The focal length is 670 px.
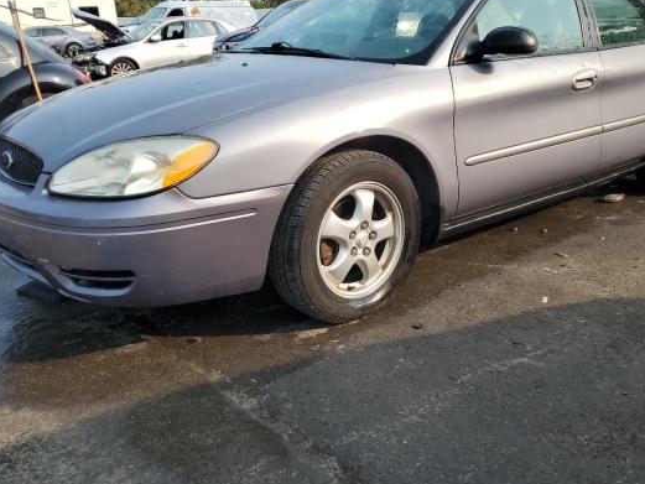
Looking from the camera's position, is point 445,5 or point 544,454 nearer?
point 544,454

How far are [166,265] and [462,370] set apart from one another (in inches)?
44.6

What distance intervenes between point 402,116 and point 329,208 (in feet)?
1.69

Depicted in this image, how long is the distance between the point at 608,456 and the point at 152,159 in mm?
1761

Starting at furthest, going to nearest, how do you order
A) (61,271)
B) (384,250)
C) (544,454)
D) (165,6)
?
(165,6) → (384,250) → (61,271) → (544,454)

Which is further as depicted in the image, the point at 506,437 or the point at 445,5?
the point at 445,5

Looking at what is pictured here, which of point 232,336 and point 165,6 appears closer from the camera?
point 232,336

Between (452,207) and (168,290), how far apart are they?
1355 millimetres

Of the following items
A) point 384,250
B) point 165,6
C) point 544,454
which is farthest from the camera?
point 165,6

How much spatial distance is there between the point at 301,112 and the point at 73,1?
44.3 metres

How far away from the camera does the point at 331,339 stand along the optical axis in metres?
2.74

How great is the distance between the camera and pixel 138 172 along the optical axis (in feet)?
7.84

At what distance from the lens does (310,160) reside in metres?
2.58

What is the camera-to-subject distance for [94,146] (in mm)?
2496

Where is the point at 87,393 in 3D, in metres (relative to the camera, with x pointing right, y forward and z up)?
(-0.83, 2.43, -0.53)

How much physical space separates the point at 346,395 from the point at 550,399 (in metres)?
0.69

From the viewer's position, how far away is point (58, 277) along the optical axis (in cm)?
253

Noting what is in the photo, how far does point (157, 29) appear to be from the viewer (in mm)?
15240

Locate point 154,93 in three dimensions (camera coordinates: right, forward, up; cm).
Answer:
(-71, 285, 63)

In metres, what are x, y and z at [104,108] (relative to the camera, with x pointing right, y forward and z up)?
(-0.89, 2.77, 0.55)

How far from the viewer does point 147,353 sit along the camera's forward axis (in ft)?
8.86

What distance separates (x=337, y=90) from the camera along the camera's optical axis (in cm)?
272

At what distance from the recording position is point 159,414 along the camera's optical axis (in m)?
2.27
